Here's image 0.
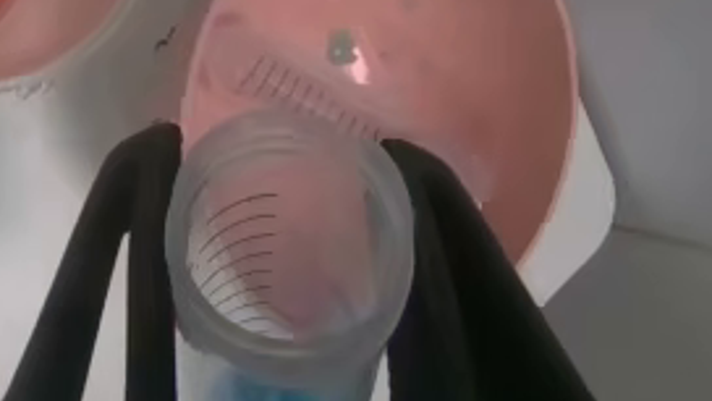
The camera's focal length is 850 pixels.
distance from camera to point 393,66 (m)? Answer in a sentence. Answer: In camera coordinates, point 393,66 has a depth of 0.338 metres.
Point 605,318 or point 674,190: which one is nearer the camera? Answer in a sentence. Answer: Comparing point 605,318 with point 674,190, the nearer to the camera is point 674,190.
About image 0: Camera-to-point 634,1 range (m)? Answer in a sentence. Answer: Looking through the camera, point 634,1 is about 0.368 metres away.
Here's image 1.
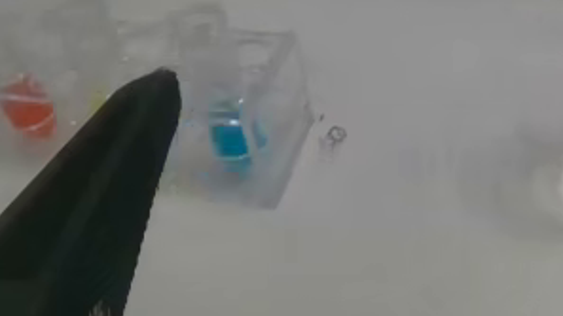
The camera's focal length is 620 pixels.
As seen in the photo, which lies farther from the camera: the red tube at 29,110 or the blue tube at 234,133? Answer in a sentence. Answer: Of the pair the red tube at 29,110 and the blue tube at 234,133, the one farther out is the red tube.
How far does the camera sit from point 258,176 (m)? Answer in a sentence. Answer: The camera is separated from point 258,176 by 0.389 metres.
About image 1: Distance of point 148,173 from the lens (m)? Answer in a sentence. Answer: The distance from the camera to point 148,173 is 0.110 metres.
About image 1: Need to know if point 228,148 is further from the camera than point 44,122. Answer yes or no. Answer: No.
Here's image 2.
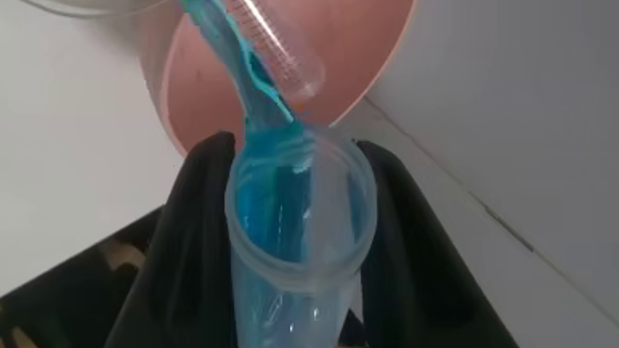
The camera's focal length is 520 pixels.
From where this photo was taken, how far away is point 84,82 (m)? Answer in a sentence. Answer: Point 84,82 appears at a camera distance of 0.266 metres.
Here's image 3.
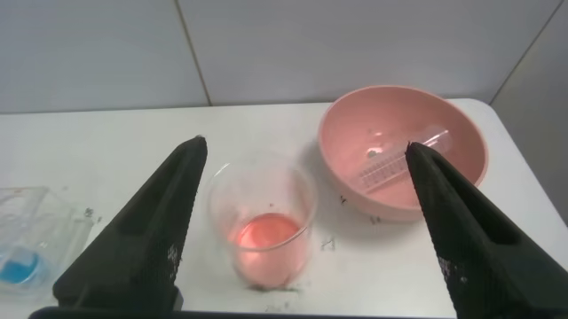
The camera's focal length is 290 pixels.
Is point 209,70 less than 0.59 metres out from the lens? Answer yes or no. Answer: Yes.
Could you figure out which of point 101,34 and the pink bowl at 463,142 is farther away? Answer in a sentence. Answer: Checking point 101,34 against the pink bowl at 463,142, the farther from the camera turns out to be point 101,34.
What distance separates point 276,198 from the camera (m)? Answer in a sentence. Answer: From the lens, point 276,198 is about 0.303 metres away.
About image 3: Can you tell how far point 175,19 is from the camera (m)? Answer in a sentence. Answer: The distance from the camera to point 175,19 is 0.317 metres.
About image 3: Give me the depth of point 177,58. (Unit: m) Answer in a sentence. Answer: Measured from the camera, point 177,58 is 0.356 metres away.
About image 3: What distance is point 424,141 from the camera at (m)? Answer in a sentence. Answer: In camera coordinates, point 424,141 has a depth of 0.310 metres.
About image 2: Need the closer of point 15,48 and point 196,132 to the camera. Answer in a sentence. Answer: Of point 15,48 and point 196,132, nearest the camera position is point 15,48.
